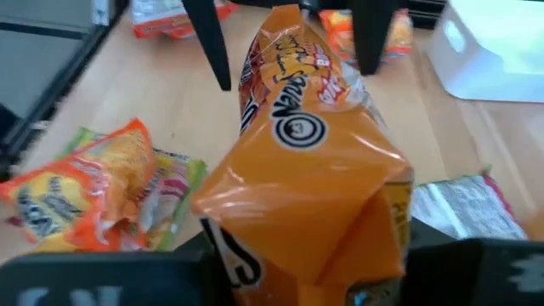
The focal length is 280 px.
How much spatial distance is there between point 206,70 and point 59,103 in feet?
0.599

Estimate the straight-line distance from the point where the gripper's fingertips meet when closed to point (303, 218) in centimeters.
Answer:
5.8

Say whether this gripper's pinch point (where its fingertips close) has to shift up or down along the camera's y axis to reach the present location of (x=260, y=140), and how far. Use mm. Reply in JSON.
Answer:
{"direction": "up", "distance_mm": 21}

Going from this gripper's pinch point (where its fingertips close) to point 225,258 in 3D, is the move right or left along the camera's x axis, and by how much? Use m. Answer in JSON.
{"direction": "left", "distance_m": 0.020}

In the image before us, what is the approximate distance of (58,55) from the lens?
0.371m

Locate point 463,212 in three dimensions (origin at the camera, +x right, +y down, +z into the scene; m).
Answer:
(0.182, 0.057, 0.258)

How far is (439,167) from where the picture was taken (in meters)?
0.329

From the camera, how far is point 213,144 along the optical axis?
0.316m

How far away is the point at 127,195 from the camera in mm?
191

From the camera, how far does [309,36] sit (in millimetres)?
107

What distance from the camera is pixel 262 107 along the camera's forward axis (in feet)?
0.258

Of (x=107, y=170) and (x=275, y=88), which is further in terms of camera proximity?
(x=107, y=170)

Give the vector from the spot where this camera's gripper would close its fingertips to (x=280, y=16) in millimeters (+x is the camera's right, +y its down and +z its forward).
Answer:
(-6, -77, 10)

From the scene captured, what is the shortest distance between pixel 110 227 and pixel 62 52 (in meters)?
0.337

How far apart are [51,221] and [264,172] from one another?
19.7cm

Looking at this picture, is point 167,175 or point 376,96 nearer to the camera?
point 167,175

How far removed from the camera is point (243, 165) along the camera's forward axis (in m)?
0.060

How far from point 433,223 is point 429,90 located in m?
0.234

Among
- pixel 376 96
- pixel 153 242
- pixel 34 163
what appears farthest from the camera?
pixel 376 96

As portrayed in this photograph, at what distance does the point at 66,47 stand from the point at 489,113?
1.985 feet

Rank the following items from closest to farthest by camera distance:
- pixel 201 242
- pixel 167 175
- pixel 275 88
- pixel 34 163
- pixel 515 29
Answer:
pixel 201 242 → pixel 275 88 → pixel 167 175 → pixel 34 163 → pixel 515 29

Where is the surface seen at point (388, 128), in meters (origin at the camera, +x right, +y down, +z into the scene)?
(0.153, -0.031, 0.356)

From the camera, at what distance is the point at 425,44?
0.473 m

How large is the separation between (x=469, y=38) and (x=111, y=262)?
452mm

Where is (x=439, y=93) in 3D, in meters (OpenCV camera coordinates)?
(0.250, -0.088, 0.404)

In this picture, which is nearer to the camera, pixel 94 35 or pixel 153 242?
pixel 153 242

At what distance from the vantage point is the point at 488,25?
1.455 feet
